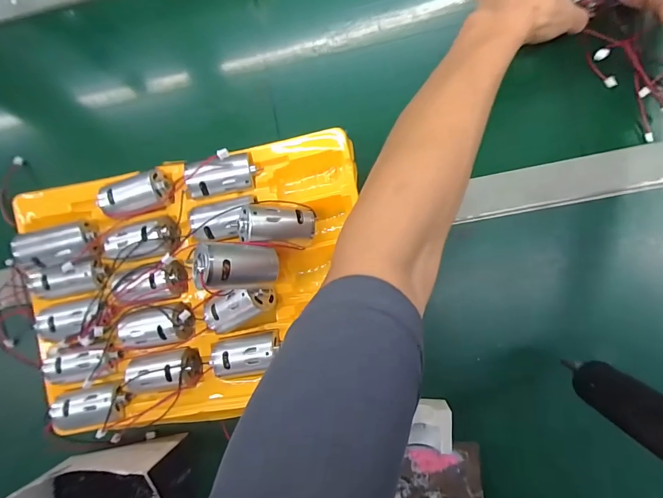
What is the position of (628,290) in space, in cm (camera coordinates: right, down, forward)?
(30.5, 4.2, 38.2)

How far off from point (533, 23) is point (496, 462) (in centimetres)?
39.8

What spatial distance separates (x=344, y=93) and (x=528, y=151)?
0.725 feet

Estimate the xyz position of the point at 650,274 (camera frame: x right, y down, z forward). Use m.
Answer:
(0.322, 0.025, 0.375)

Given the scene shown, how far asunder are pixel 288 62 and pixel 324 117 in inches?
2.99

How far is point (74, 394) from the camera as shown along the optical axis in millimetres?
332

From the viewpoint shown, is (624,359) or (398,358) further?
(624,359)

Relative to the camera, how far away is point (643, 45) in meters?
0.353

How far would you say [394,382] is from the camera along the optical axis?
0.175m

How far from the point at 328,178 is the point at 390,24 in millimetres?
195

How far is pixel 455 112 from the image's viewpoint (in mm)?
229

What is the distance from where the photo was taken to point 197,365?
34.2 centimetres

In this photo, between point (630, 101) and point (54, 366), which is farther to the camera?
point (630, 101)

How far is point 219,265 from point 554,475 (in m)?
0.375

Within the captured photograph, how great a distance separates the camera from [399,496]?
35.6cm

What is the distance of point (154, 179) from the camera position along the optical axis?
0.339m

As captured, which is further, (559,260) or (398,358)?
(559,260)

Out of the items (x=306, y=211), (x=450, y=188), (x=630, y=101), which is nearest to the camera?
(x=450, y=188)

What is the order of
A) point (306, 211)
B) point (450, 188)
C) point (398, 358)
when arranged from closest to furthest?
1. point (398, 358)
2. point (450, 188)
3. point (306, 211)

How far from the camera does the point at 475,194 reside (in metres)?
0.373

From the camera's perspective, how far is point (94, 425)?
1.082 feet

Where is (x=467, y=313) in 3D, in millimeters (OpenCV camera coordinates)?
(150, 71, 410)

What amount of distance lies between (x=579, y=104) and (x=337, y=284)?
1.156ft
